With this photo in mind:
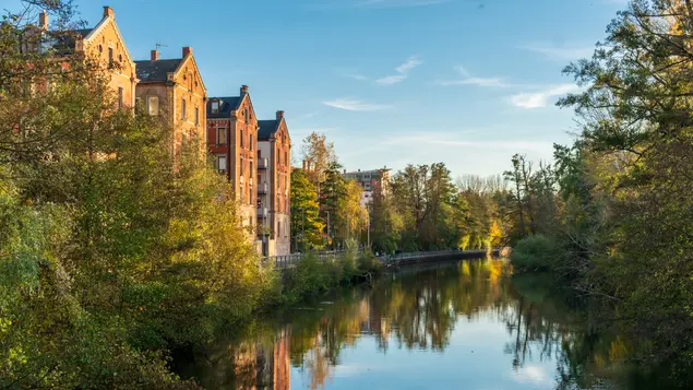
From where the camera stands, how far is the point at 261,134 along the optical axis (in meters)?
64.1

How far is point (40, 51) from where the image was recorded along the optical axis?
11.5 m

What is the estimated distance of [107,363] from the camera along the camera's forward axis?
563 inches

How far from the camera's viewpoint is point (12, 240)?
1240 cm

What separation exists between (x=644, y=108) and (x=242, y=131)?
41.3 metres

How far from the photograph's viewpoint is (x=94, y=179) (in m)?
20.2

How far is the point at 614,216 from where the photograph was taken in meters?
22.0

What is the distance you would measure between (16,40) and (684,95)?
1455cm

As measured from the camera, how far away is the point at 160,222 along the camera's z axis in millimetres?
23328

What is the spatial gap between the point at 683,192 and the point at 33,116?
13486mm

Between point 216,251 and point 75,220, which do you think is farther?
point 216,251

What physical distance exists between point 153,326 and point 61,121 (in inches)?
335

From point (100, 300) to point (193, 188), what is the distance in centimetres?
764

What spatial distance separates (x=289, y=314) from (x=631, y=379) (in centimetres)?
2250

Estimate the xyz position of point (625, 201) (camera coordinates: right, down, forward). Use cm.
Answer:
(804, 19, 1936)

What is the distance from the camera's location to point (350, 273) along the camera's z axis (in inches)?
2478

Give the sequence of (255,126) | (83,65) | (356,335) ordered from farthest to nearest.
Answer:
(255,126)
(356,335)
(83,65)

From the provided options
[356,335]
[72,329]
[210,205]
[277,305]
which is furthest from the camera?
[277,305]

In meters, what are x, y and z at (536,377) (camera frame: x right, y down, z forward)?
(7.53, 7.23, 26.67)

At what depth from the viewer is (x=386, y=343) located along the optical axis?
3425cm

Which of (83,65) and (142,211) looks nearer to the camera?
(83,65)

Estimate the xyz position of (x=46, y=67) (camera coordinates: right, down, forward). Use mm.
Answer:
(-4740, -2017, 10625)

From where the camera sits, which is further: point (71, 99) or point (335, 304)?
point (335, 304)
